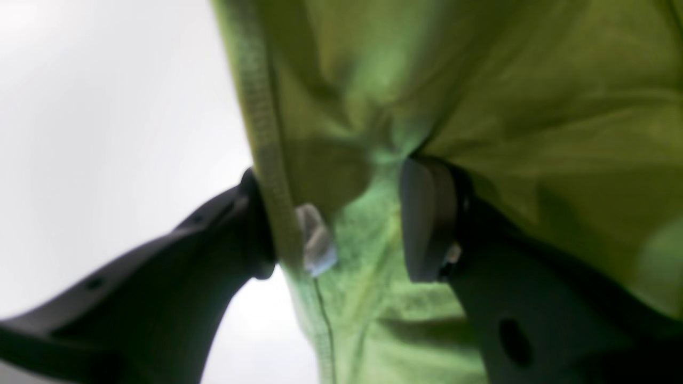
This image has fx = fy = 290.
- depth reading for the surface at 102,210: 0.116 m
- the surface at 136,124 depth (from camera): 0.100 m
- the surface at 449,124 distance to camera: 0.098 m
- the surface at 449,124 ↔ the surface at 448,212 distance: 0.035 m
